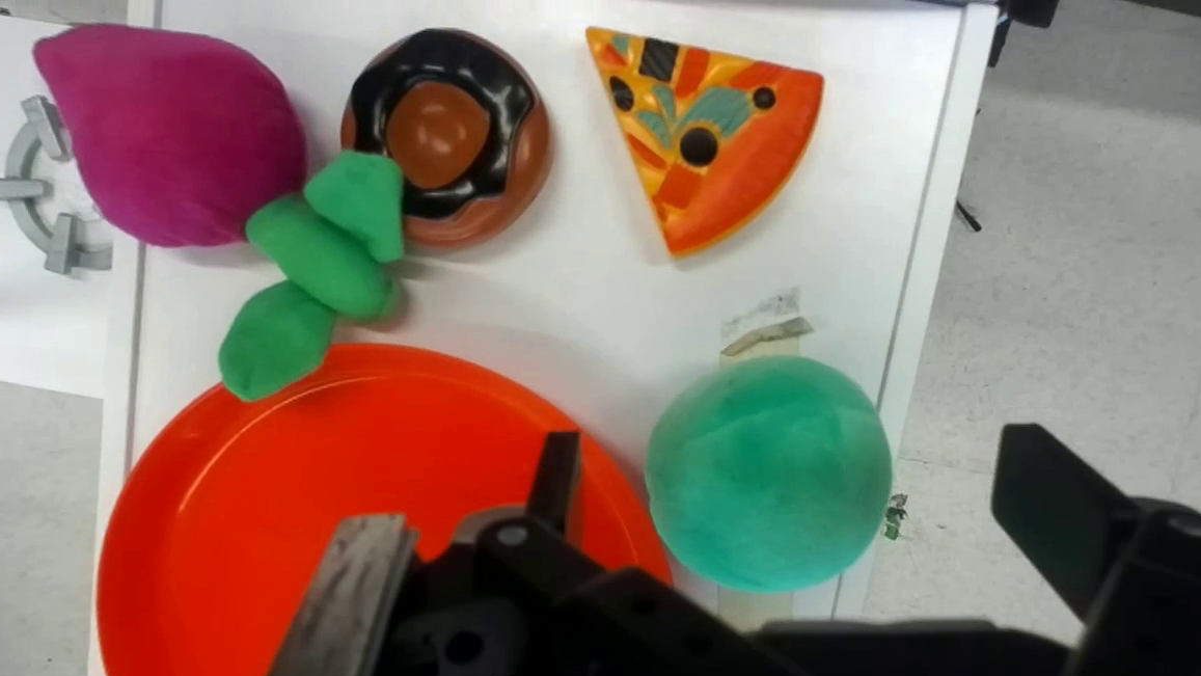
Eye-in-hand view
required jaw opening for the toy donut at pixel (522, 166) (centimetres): 4.3
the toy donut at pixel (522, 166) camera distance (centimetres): 21.5
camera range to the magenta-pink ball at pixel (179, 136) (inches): 7.8
